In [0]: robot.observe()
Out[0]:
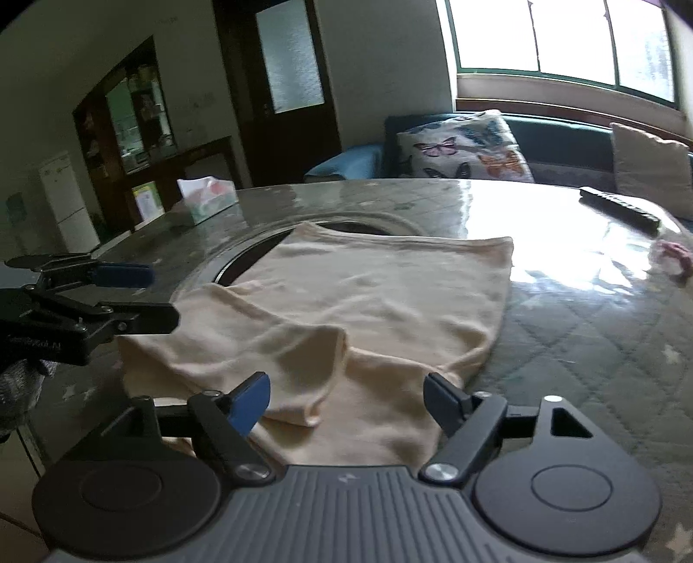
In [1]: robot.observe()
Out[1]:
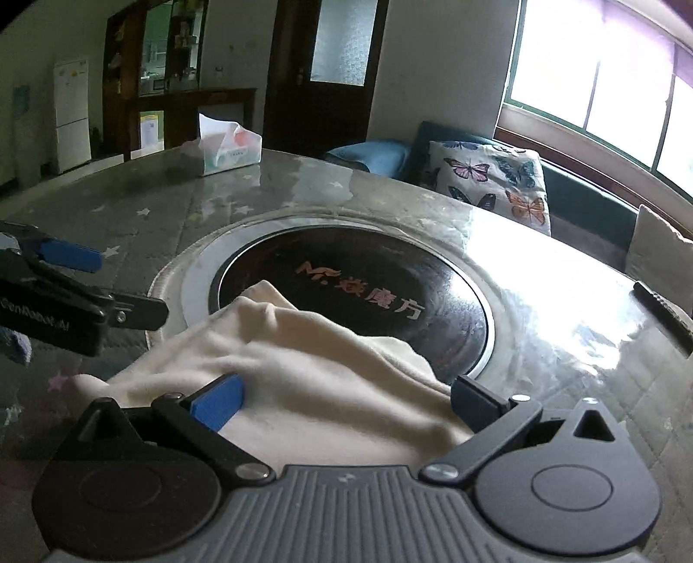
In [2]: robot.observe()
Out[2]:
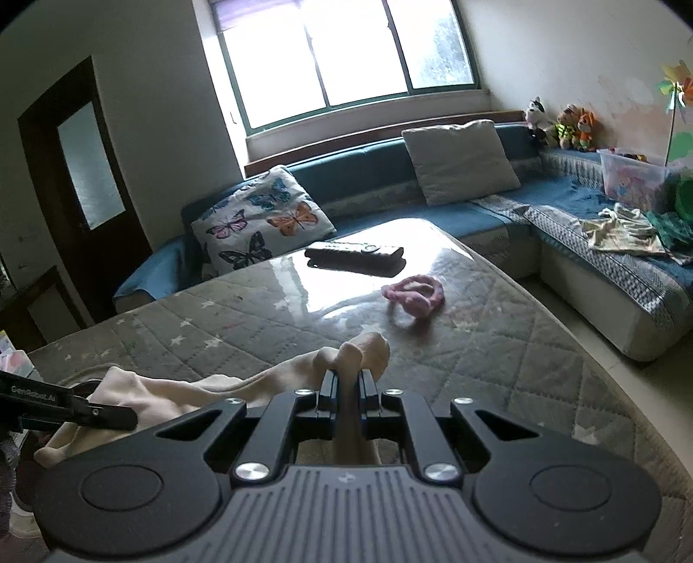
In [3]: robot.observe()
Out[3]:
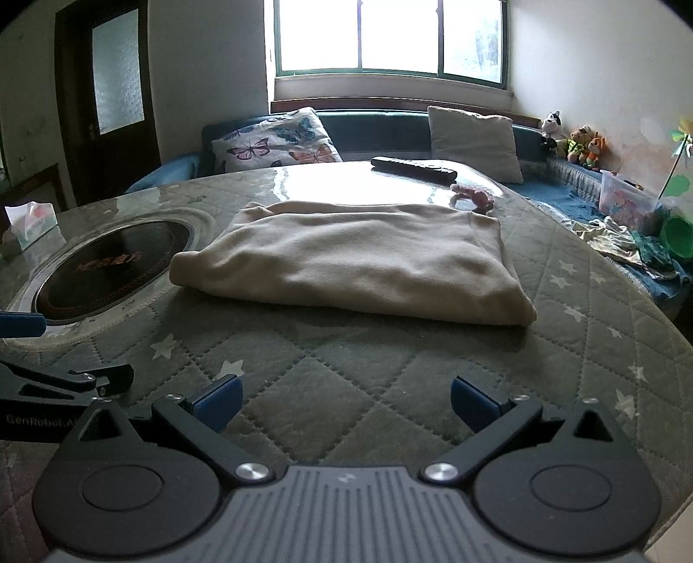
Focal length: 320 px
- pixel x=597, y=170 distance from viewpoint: 1.4 m
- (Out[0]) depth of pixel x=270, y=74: 2.0 m
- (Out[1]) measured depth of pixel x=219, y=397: 0.1 m
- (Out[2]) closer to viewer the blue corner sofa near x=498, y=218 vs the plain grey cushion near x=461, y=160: The blue corner sofa
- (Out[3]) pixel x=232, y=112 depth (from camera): 1.6 m
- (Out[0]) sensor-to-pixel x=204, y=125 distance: 2.1 m
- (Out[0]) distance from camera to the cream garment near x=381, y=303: 0.3 m
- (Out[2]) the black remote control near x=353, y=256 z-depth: 0.4 m
